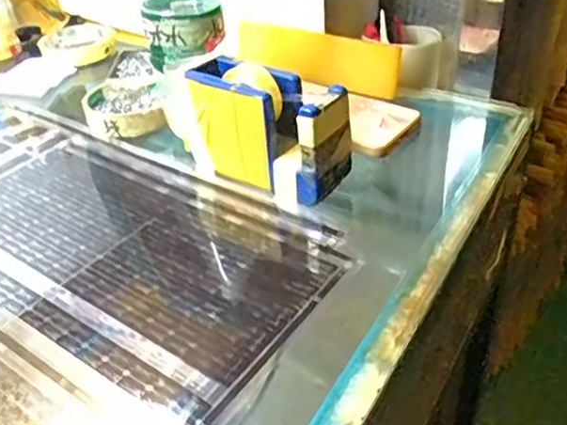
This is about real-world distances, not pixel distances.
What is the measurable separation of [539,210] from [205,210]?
78.5cm

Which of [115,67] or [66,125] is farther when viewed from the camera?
[115,67]

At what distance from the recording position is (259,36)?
0.63 metres

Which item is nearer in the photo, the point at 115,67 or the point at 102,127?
the point at 102,127

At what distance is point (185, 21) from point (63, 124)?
0.579 feet

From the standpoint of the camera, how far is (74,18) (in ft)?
2.68

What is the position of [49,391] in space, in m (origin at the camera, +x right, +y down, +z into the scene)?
(-0.113, 0.087, 0.290)

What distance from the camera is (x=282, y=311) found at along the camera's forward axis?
340 mm

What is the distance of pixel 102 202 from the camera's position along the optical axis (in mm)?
449

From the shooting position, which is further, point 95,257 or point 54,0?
point 54,0

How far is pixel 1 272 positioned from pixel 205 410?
18.6 centimetres

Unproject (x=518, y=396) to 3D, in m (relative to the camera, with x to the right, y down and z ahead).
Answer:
(0.460, 0.360, 1.122)

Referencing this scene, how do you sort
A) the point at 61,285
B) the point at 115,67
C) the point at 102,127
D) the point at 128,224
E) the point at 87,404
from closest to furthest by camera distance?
the point at 87,404 → the point at 61,285 → the point at 128,224 → the point at 102,127 → the point at 115,67

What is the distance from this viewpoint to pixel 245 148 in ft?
1.43

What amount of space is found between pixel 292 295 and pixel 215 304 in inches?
1.82

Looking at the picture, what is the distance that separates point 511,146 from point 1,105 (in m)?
0.50

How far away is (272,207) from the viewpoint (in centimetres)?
42.7

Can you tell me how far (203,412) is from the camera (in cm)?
29.3

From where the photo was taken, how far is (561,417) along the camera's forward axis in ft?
3.61

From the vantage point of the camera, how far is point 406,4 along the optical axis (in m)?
0.65

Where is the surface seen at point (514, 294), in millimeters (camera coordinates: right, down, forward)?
(456, 162, 1130)

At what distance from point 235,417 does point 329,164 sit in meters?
0.19

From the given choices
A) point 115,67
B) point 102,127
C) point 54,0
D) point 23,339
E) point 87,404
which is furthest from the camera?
point 54,0
